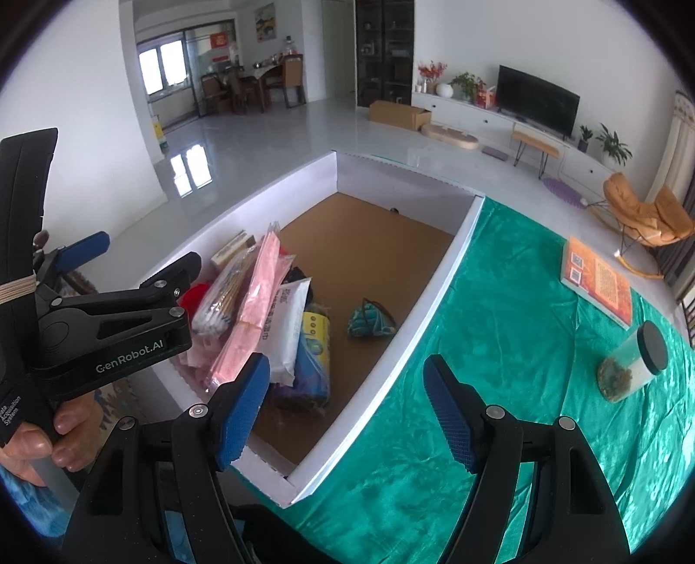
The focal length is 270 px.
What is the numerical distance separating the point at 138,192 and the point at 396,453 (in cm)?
215.7

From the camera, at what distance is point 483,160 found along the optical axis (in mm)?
1953

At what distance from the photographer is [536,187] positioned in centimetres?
168.7

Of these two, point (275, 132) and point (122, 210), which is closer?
point (122, 210)

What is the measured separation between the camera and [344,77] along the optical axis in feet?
10.915

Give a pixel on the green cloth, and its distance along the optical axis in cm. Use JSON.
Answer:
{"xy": [499, 313], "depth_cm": 35.0}

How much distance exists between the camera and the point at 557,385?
10.46 inches

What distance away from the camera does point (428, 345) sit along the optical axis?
0.325m

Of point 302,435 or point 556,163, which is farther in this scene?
point 556,163

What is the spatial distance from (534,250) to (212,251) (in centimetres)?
57.7

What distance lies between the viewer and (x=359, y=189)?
504 mm

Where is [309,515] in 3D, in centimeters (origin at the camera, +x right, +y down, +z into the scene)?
(-3.7, 23.0, 19.7)

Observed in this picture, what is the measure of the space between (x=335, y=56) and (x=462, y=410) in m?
4.645

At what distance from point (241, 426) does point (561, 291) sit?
20.28 inches

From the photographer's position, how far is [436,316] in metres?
0.352

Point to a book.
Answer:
(597, 280)

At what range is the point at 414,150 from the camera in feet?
6.677

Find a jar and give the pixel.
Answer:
[632,369]

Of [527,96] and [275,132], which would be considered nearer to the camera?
[527,96]

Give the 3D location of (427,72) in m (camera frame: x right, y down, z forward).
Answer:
(0.886, -2.335, 2.119)
